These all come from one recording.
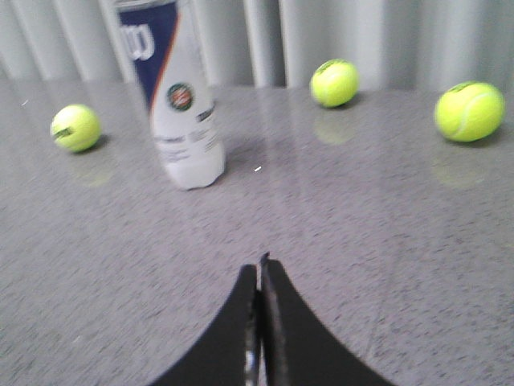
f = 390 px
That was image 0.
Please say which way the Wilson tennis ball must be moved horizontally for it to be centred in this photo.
right

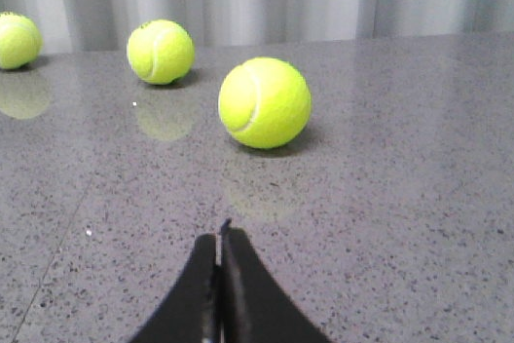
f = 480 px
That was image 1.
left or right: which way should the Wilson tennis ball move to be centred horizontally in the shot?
right

